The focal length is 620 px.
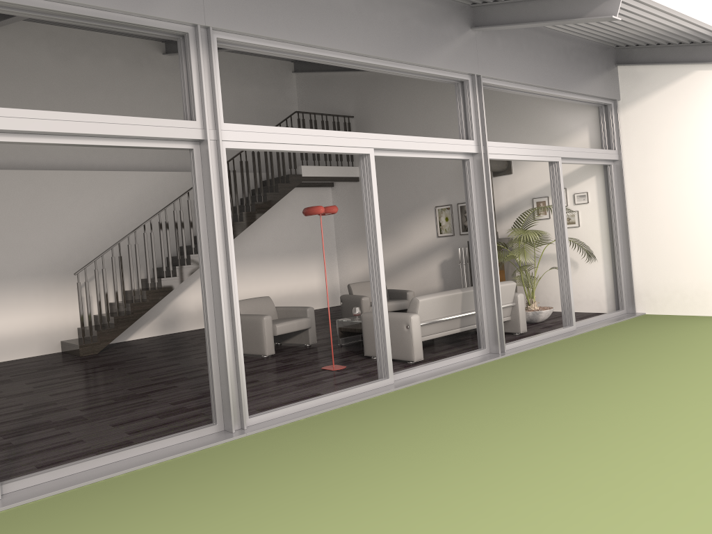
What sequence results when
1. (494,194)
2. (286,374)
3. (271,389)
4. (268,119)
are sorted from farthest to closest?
(268,119)
(494,194)
(286,374)
(271,389)

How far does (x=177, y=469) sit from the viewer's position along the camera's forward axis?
395cm

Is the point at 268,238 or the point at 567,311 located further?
the point at 268,238

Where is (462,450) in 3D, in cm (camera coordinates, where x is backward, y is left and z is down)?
(-385, -67, 129)

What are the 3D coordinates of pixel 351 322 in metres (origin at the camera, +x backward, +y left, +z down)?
(-8.48, 0.06, 1.09)

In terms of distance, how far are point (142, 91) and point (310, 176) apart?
3.75 m

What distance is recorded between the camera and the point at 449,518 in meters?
2.94

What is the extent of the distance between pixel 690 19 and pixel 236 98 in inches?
373

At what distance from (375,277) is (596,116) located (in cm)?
524

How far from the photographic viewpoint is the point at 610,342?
6905mm

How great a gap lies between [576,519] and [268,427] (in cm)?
249

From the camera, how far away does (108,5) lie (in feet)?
13.6

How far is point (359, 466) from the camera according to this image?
12.2ft

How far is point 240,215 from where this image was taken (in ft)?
37.5

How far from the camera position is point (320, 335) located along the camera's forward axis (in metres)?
9.44

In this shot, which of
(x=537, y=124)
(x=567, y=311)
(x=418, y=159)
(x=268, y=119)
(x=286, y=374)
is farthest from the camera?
(x=268, y=119)

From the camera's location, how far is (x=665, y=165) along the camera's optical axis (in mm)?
8411

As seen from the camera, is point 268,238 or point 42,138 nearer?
point 42,138

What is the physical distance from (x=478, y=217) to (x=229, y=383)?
345 cm

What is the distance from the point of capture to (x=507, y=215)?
10.4 metres

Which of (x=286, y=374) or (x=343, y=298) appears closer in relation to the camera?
(x=286, y=374)

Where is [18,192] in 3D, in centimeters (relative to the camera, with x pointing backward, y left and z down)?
(-986, 540, -81)

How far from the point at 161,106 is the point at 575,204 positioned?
825cm
